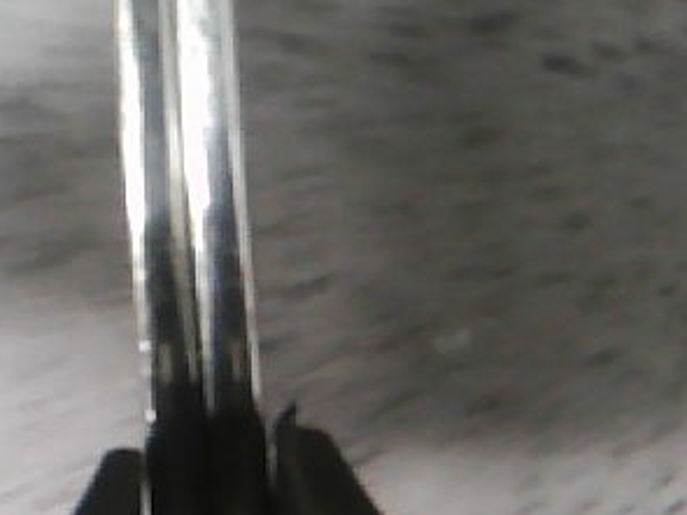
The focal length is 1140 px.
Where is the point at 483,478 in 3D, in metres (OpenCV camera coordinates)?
(0.018, 0.029, 0.155)

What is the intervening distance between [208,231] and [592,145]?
2.16 inches

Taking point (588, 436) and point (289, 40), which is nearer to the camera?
point (289, 40)

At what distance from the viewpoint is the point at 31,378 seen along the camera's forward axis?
0.144 metres

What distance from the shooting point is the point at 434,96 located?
0.450 feet

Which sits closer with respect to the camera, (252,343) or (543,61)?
(252,343)

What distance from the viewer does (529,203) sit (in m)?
0.143

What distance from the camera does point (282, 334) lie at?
0.145 metres

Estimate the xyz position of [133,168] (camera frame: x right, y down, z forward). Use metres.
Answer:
(-0.020, -0.008, 0.108)

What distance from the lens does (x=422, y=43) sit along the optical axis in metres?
0.135

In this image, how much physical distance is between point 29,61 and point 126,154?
30 mm

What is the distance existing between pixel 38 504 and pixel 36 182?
1.76 inches

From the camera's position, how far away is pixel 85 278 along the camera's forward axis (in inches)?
5.52

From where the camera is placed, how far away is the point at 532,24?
0.135m

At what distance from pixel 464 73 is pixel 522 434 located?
0.048 meters

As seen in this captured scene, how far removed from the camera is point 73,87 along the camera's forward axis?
13.2 cm

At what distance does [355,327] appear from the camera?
146mm

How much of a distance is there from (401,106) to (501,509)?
0.056 metres

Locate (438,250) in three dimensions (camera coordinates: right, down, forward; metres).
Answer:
(0.012, -0.001, 0.144)
